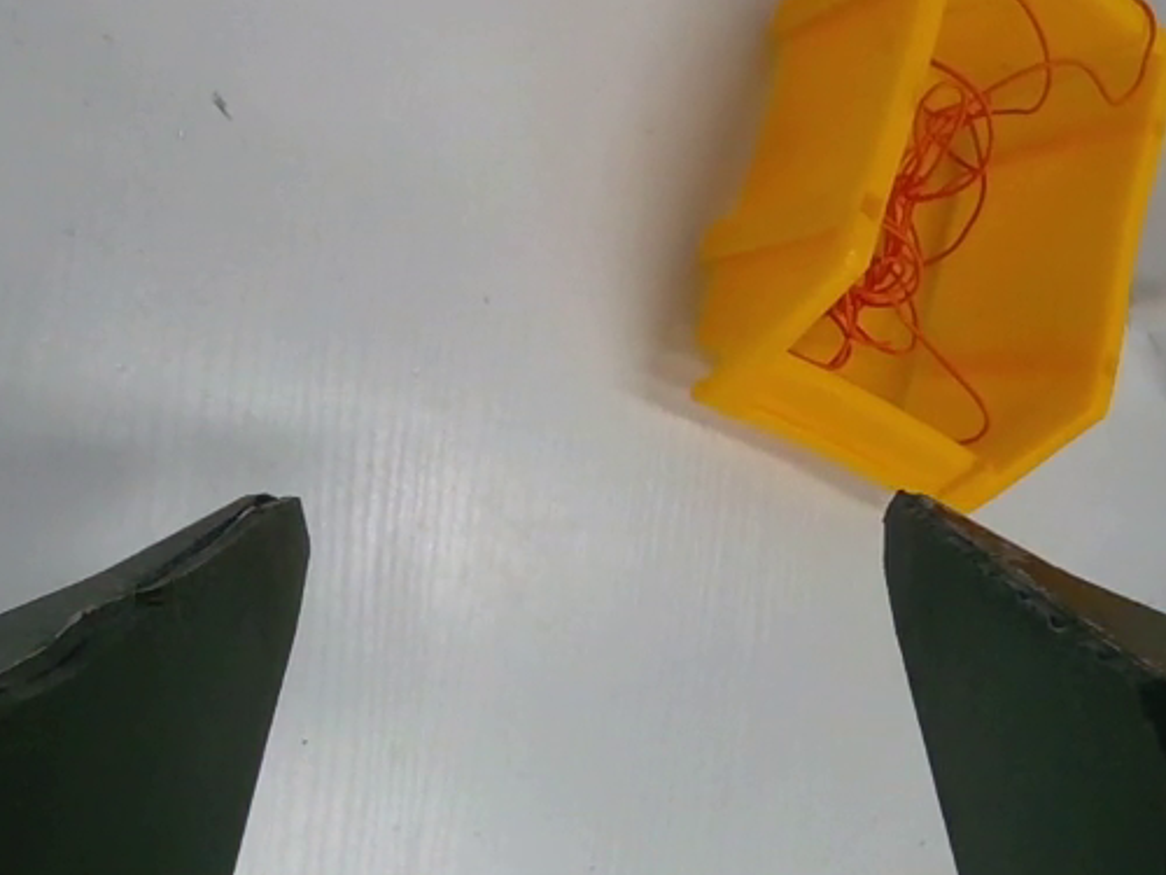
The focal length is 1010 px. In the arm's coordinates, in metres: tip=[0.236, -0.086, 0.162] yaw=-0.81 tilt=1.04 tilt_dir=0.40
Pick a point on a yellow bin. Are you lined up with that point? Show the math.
Yellow bin: pixel (1022, 302)
Spot straight below the gripper: (318, 487)
Error right in the image ≈ 0.216 m
Error up in the image ≈ 0.060 m
Image right, in the arm's axes = (cos(yaw), sin(yaw)) = (cos(-0.81), sin(-0.81)) = (0.689, -0.724)
Image up, in the arm's axes = (-sin(yaw), cos(yaw)) = (0.724, 0.689)
Move = error right × image right + error up × image up = 0.216 × (0.689, -0.724) + 0.060 × (0.724, 0.689) = (0.192, -0.115) m
New position = tip + move = (0.236, -0.086) + (0.192, -0.115) = (0.428, -0.201) m
Length of the move = √(0.192² + (-0.115)²) = 0.224 m
Lined up (within 0.02 m)? 0.224 ≥ 0.02, so no
